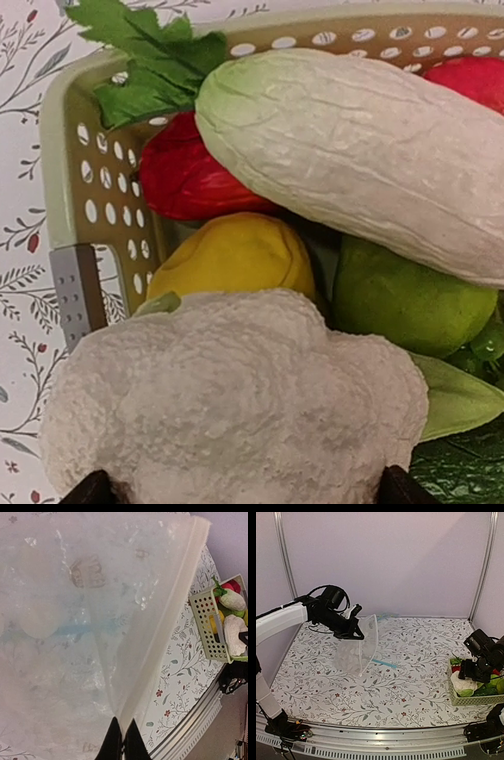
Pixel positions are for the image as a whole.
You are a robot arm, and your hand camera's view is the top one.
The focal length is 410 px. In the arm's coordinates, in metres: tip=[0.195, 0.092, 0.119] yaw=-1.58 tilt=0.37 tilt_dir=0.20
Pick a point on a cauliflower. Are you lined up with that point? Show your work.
Cauliflower: pixel (231, 417)
Where the gripper would land: (244, 492)
Gap right in the picture ≈ -0.001 m
Gap up in the picture ≈ 0.026 m
Picture right, in the arm's axes = (cos(yaw), sin(yaw)) = (cos(-1.58), sin(-1.58)) = (-0.009, -1.000)
Picture up, in the arm's axes = (-sin(yaw), cos(yaw)) = (1.000, -0.009)
Move = gap right × picture right + gap up × picture up = -0.001 × (-0.009, -1.000) + 0.026 × (1.000, -0.009) = (0.026, 0.001) m
Goal = tip + move = (0.195, 0.092) + (0.026, 0.001) = (0.221, 0.093) m
Length of the move = √(0.026² + 0.001²) = 0.026 m
Lined up (within 0.02 m)? 0.026 ≥ 0.02, so no
